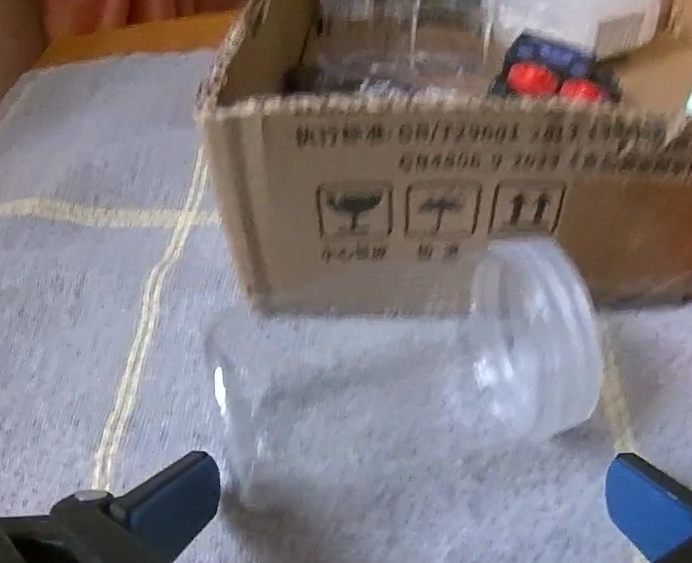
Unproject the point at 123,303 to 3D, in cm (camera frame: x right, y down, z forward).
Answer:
(-8.0, 0.7, 20.5)

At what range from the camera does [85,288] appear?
21.0 centimetres

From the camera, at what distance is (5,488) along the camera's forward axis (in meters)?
0.16

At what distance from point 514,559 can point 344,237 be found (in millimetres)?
100

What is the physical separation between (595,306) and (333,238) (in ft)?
0.31

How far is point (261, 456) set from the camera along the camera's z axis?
16.5 centimetres

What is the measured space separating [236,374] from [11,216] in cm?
14.0

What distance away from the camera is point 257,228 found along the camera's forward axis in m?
0.17

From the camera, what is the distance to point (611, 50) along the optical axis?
28.4 cm

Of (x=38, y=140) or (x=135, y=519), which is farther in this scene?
(x=38, y=140)

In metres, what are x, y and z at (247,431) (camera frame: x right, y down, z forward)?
(-0.029, 0.043, 0.170)

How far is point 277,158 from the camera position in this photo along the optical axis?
151 millimetres

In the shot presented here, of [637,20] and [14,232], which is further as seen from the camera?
[637,20]

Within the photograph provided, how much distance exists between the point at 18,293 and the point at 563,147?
19.7 centimetres

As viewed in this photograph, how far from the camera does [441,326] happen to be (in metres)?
0.19

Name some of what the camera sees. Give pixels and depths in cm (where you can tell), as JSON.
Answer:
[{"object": "dark blue toy", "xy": [549, 71], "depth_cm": 21.7}, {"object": "cardboard box", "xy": [661, 228], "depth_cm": 16.5}, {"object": "clear plastic jar", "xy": [413, 364]}]

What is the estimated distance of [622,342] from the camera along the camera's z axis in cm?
18.3

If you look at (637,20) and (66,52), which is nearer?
(637,20)
